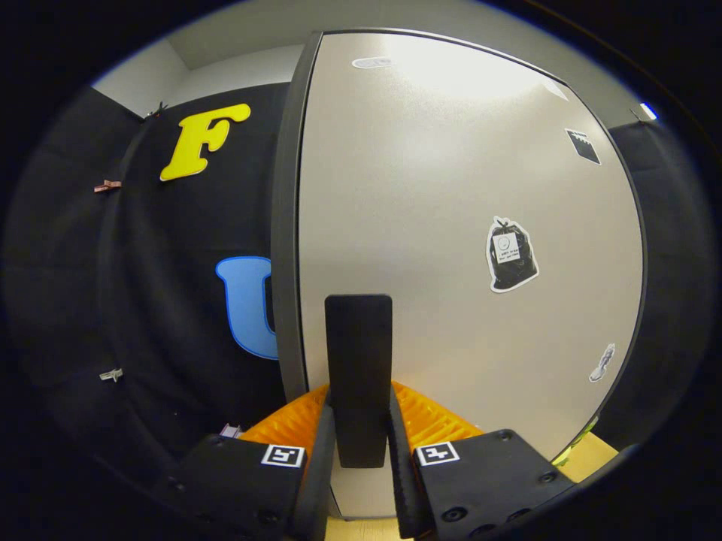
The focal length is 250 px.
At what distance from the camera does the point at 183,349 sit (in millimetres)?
561

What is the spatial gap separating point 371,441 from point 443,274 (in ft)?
0.36

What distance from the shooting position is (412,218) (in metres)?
0.13

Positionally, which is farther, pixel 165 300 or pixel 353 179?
pixel 165 300

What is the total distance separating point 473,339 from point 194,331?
71.6cm

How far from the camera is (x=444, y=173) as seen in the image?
12.8 centimetres

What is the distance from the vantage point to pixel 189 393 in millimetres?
543

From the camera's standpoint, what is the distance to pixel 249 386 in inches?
23.32

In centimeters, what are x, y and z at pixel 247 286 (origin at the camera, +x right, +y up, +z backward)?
(-29.7, -4.6, -59.4)

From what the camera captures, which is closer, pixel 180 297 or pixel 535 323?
pixel 535 323

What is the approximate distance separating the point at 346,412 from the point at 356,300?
2.42 inches

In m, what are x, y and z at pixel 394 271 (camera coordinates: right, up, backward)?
(0.018, -0.001, -0.131)

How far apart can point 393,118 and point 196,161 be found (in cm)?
71.1

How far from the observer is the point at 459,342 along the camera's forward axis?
0.13 meters

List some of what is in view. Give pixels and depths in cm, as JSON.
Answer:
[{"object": "dark upright bar handle", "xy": [359, 376], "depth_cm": 9.6}, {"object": "dark bag-shaped sticker", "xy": [511, 253], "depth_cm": 13.4}, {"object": "black cloth wall", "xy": [174, 316], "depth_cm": 55.7}]

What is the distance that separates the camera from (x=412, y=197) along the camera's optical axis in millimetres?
131

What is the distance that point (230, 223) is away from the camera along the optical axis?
58.6cm
